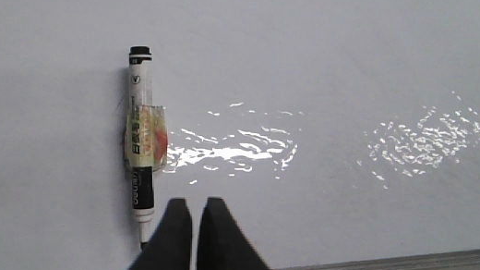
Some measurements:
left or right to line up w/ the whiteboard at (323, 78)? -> right
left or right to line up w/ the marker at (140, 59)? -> left
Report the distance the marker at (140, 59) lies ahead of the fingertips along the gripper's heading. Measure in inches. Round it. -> 7 inches
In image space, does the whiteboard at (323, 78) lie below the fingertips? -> no
